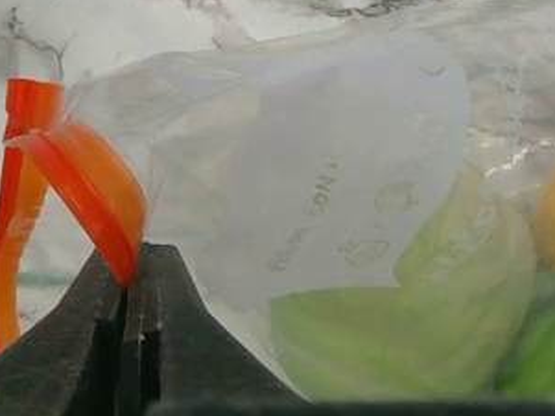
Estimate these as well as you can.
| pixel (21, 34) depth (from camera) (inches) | 18.2 |
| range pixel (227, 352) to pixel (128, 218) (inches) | 1.4 |
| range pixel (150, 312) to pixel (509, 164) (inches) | 9.1 |
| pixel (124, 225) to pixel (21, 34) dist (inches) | 15.0 |
